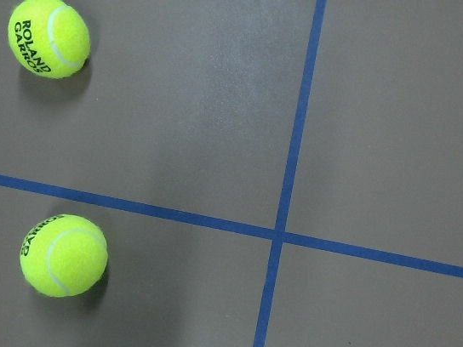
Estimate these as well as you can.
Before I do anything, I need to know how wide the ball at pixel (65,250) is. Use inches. I'd put it at 2.6 inches.
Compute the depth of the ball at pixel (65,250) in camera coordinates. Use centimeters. Looks like 30.4 centimeters.
